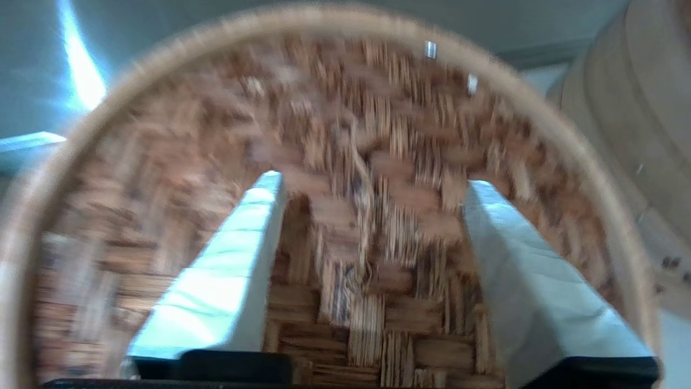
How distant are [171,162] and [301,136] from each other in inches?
2.53

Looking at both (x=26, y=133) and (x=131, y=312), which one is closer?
(x=131, y=312)

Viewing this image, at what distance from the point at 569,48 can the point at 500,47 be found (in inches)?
3.26

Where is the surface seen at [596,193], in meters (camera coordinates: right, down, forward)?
(0.132, -0.003, 0.182)

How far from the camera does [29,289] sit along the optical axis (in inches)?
5.57

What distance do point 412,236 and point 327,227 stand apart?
0.04m

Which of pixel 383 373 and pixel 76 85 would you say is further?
pixel 76 85

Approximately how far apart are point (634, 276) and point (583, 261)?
2.1 cm

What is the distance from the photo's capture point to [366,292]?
153 mm

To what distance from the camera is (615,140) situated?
9.08 inches

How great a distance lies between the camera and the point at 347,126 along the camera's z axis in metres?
0.19

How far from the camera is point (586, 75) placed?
9.89 inches

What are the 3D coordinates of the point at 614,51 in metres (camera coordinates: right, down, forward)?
(0.177, -0.097, 0.228)

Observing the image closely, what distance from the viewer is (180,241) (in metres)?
0.16

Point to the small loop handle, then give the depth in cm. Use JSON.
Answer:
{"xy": [368, 200], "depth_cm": 17.0}

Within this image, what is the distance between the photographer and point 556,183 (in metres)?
0.19

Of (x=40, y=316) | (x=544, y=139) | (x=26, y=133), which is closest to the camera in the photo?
(x=40, y=316)

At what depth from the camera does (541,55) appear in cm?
40.0
